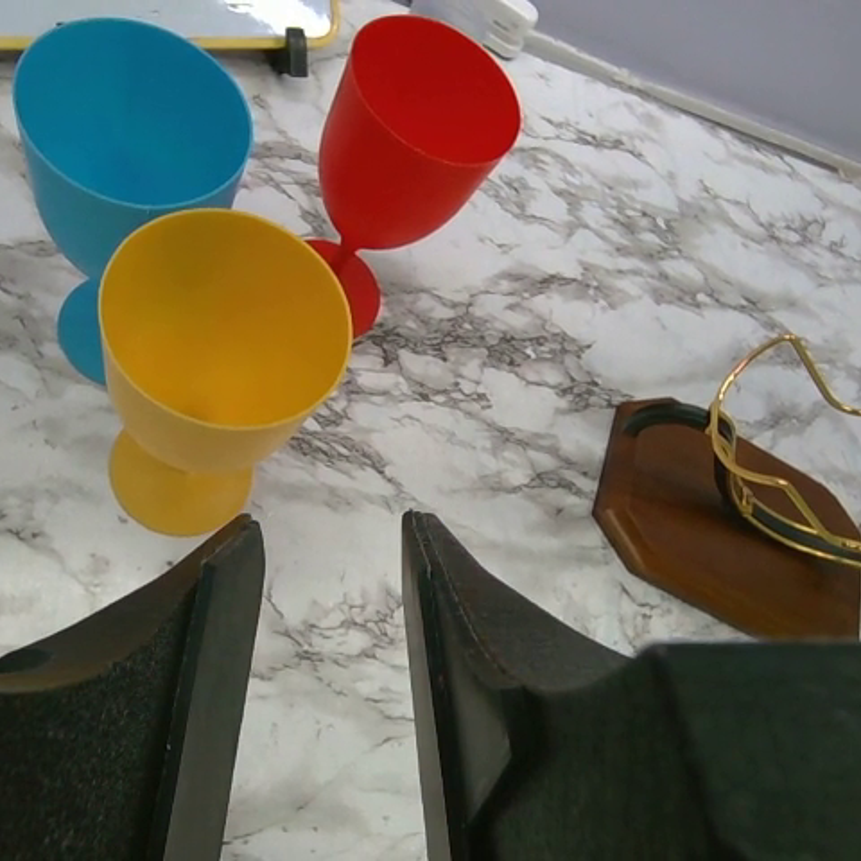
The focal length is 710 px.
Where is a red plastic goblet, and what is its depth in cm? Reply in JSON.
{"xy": [424, 117], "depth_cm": 34.6}
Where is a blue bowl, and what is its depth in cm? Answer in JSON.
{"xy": [133, 121], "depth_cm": 29.8}
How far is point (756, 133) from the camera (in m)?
0.68
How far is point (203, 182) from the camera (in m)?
0.30
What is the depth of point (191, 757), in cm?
8.5
